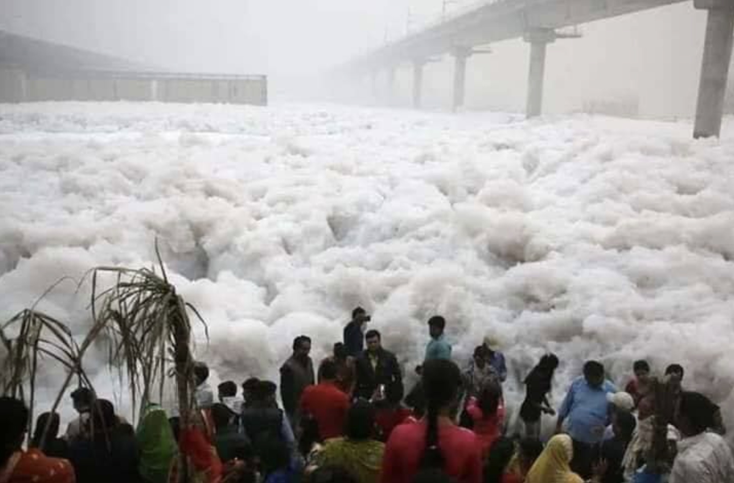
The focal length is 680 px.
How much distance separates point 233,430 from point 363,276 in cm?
486

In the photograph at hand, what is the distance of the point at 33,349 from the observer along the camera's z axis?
260 cm

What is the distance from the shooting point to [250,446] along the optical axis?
156 inches

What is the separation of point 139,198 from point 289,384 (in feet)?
22.9

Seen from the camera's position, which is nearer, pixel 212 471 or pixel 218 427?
pixel 212 471

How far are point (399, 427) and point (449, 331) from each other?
515 cm

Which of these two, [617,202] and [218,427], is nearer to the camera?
[218,427]

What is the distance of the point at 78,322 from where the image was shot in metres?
8.13

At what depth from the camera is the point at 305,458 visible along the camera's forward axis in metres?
4.26

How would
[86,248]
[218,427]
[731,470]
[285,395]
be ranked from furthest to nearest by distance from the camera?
[86,248] → [285,395] → [218,427] → [731,470]

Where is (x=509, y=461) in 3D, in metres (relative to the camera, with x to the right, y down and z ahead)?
(0.78, 1.21, 3.71)

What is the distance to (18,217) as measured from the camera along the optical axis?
1009 centimetres

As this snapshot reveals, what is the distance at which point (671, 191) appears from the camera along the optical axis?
10516 millimetres

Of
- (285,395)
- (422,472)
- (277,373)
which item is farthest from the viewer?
(277,373)

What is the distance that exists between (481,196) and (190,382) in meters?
8.42

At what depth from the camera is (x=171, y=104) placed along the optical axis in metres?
29.2

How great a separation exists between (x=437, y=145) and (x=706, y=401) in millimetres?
12392

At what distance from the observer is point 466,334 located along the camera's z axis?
7.93 metres

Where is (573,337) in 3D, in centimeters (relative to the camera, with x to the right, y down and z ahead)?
(231, 107, 757)

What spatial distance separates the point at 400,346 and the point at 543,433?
2.09 meters

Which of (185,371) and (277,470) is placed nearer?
(185,371)

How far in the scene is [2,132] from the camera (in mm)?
17062

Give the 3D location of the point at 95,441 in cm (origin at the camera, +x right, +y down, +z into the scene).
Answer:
(-150, 110, 372)
